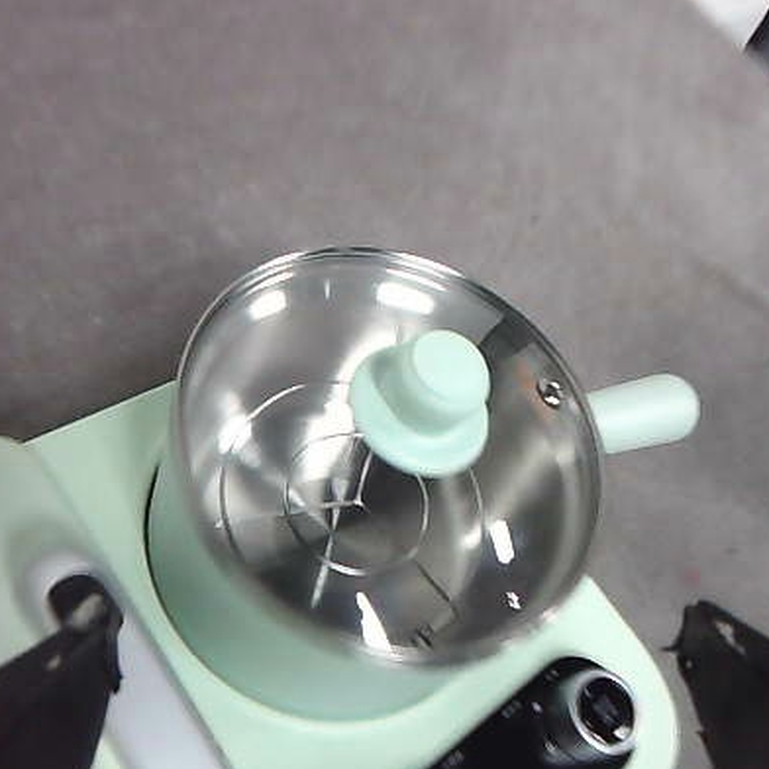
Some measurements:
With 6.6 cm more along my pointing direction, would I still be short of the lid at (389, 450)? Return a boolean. true
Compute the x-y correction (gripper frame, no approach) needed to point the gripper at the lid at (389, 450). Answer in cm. 0.5 left, 3.6 down
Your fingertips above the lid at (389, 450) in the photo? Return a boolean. false
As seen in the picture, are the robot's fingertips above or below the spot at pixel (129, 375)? below
